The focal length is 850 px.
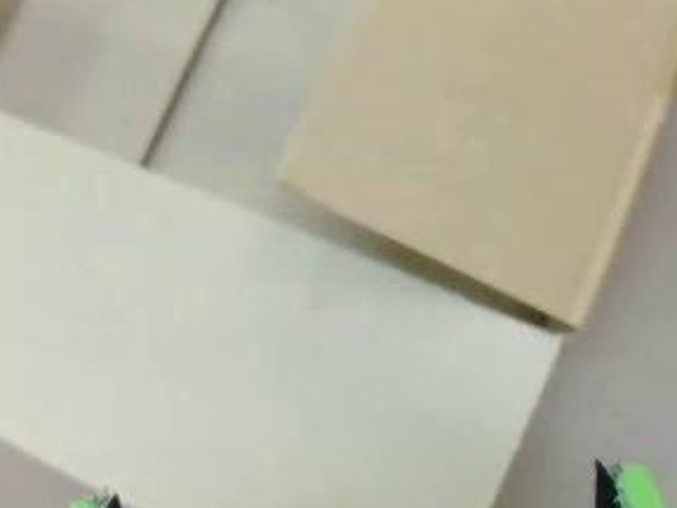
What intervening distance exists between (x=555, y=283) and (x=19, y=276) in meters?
0.208

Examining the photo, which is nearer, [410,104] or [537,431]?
[410,104]

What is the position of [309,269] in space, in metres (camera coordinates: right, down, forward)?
(-0.011, 0.006, 0.317)

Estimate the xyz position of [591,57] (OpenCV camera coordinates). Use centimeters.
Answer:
(9.5, -7.4, 30.7)

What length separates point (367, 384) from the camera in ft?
1.003

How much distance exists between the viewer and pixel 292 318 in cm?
31.4

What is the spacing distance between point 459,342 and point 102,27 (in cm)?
28.7

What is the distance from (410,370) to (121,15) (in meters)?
0.280

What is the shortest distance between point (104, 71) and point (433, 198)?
0.802 feet

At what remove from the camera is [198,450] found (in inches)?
12.20

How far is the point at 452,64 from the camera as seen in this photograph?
299 mm

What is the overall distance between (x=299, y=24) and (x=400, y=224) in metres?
0.197

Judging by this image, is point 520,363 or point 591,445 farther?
point 591,445

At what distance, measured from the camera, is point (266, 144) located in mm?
437

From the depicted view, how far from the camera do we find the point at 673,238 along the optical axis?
40.8 cm

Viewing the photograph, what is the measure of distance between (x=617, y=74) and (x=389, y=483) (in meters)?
0.174

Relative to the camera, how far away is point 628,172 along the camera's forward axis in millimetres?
306

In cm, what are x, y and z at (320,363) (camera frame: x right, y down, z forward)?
(-0.6, 4.0, 31.0)

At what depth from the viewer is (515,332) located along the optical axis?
30.1 cm

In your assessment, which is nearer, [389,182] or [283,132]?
[389,182]

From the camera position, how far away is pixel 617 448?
15.49 inches
